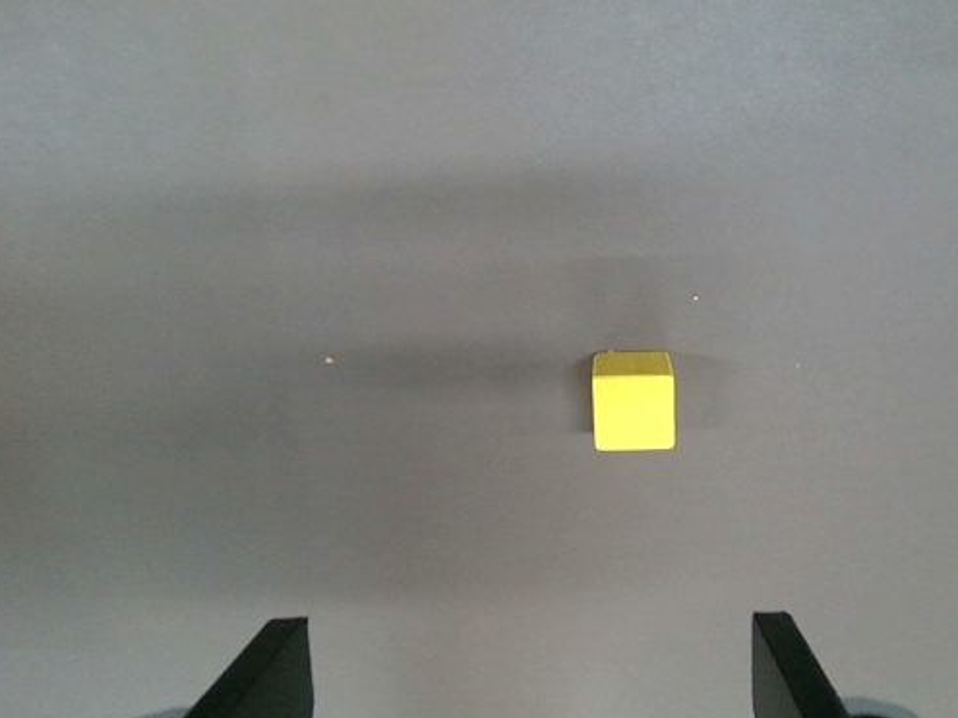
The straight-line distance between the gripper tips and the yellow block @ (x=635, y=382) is 11.6 in.
